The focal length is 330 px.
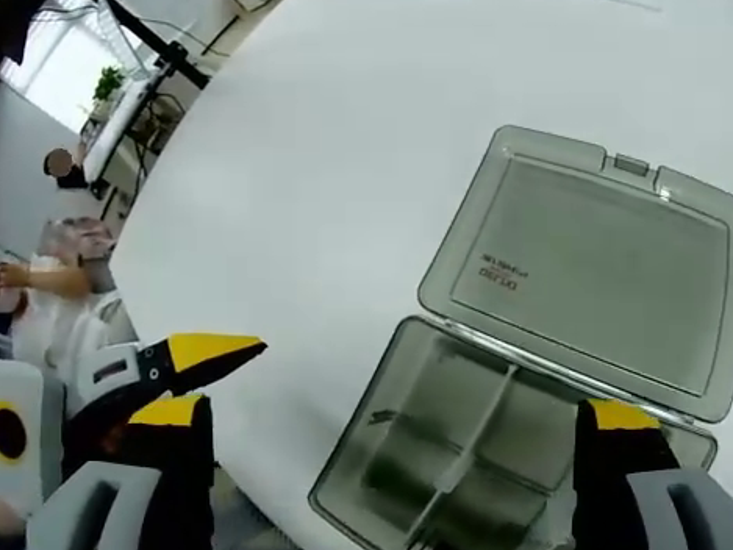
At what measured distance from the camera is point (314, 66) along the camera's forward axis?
34.3 centimetres

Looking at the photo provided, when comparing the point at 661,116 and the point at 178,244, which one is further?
the point at 178,244

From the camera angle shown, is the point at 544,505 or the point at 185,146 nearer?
the point at 544,505

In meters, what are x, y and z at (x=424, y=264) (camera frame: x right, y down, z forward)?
(0.035, -0.006, 0.199)

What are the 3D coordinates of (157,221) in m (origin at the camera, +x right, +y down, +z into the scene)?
(-0.321, -0.076, 0.427)

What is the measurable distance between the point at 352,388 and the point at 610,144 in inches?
8.98

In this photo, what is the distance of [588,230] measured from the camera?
0.133 meters

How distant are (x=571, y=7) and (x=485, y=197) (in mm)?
263

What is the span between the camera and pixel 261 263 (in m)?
0.271

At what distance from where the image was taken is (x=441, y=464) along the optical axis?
157mm

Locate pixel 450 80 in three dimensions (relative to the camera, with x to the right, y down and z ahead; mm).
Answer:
(68, -161, 234)

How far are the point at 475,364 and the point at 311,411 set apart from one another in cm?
11.2

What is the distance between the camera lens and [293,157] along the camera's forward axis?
296 millimetres

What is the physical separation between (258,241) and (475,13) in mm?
318

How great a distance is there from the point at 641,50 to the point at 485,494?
0.346 meters

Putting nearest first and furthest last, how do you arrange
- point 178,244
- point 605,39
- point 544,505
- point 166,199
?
point 544,505 → point 605,39 → point 178,244 → point 166,199

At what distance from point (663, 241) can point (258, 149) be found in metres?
0.367

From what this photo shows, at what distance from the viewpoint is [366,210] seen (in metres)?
0.233

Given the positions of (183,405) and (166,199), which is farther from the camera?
(166,199)

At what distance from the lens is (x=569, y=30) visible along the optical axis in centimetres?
19.1

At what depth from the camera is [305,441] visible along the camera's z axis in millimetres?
202

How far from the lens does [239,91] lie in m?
0.431

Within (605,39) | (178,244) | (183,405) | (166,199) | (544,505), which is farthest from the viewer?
(166,199)
